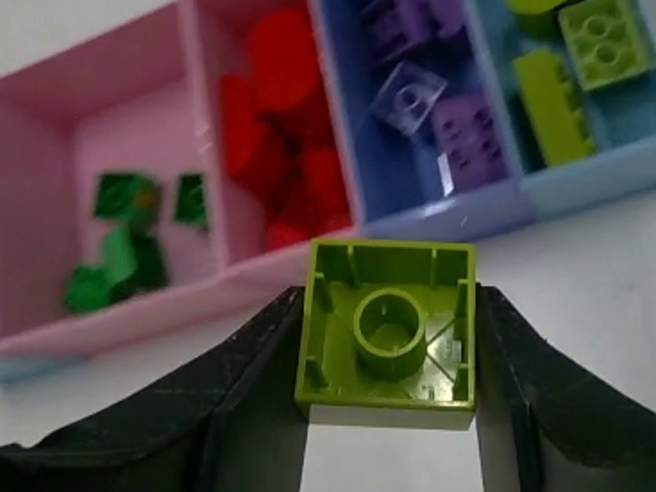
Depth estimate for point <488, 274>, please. 14.4 inches
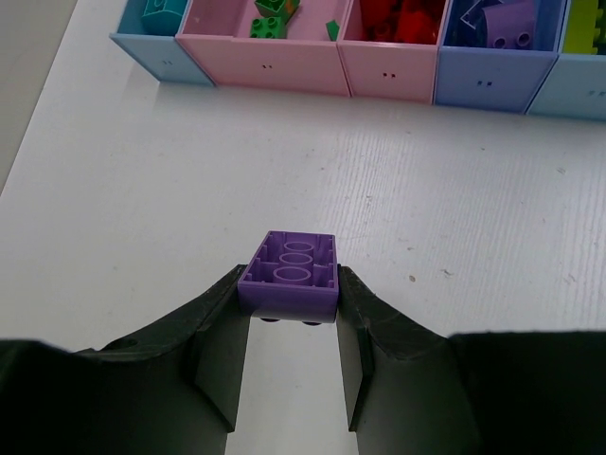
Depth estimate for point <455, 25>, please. 12.0 inches
